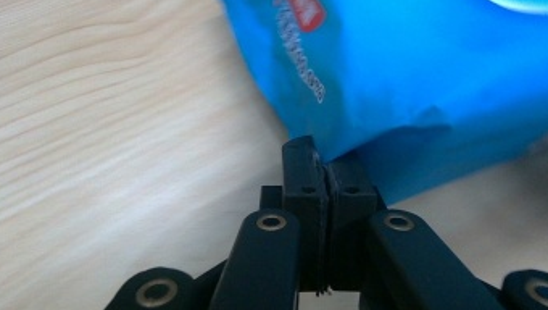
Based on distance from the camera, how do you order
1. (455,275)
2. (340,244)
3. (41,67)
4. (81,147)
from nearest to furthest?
(455,275) → (340,244) → (81,147) → (41,67)

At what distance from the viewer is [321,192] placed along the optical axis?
0.080 metres

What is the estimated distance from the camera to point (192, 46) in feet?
0.558

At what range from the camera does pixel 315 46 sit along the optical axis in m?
0.097

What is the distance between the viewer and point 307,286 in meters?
0.083

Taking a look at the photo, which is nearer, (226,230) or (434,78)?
(434,78)

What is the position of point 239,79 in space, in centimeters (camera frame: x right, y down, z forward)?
(-1.6, -3.4, 15.9)

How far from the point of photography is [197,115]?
15.2cm

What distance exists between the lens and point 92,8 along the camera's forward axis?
0.185 meters

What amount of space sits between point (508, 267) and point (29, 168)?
186 millimetres

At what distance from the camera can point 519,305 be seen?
0.054 meters

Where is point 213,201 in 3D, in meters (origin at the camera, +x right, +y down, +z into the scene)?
(-0.023, 0.018, 0.134)

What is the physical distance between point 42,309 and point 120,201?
0.141 ft

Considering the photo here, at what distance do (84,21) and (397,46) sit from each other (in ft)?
0.529

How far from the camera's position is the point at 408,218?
74 millimetres

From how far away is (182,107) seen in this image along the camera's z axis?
15.4 cm

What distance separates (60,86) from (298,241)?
14.9cm

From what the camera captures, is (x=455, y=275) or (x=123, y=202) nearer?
(x=455, y=275)

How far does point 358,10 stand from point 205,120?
0.084 metres

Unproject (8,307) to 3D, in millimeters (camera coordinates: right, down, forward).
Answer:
(-91, 52, 121)

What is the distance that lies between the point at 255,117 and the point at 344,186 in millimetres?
78

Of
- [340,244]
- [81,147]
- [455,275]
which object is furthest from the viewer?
[81,147]

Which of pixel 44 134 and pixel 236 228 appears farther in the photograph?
pixel 44 134
